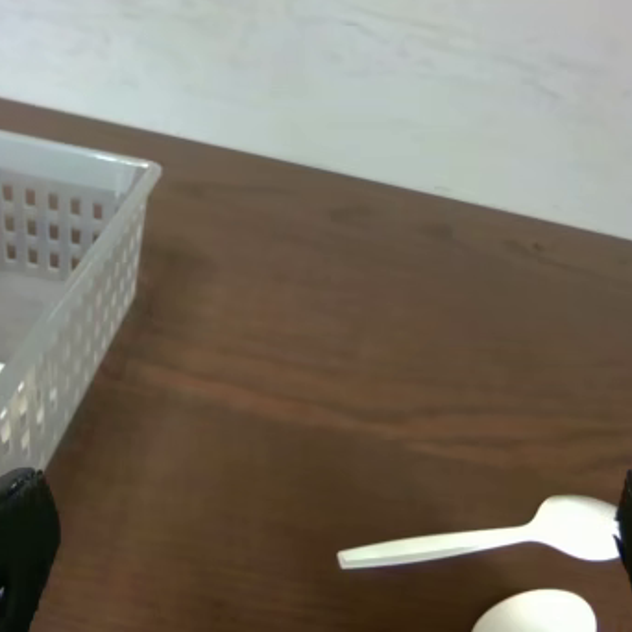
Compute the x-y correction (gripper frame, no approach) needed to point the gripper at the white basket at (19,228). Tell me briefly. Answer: You'd move 18.7 cm to the left and 4.1 cm down.
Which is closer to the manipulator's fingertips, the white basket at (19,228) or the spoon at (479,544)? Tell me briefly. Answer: the spoon
